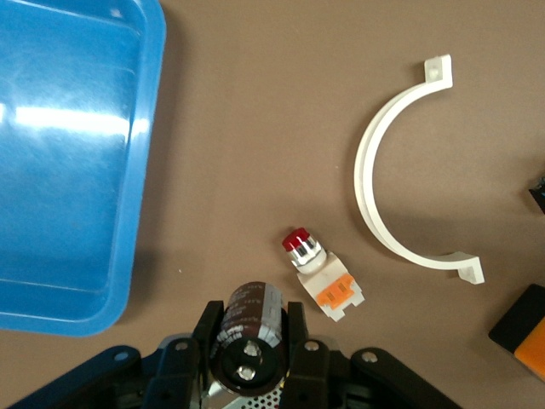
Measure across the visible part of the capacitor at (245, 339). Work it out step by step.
Real size ~ 2.5 cm
Opposite edges: (216, 339), (282, 339)
Size in the image = 282 - 216 = 66 px
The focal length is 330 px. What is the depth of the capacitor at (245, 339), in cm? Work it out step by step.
Depth = focal length * real size / size in the image = 330 * 2.5 / 66 = 12.5 cm
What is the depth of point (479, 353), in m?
0.325
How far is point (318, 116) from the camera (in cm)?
28.0
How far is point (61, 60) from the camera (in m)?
0.250
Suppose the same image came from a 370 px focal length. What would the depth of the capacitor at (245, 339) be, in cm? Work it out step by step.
Depth = focal length * real size / size in the image = 370 * 2.5 / 66 = 14.0 cm
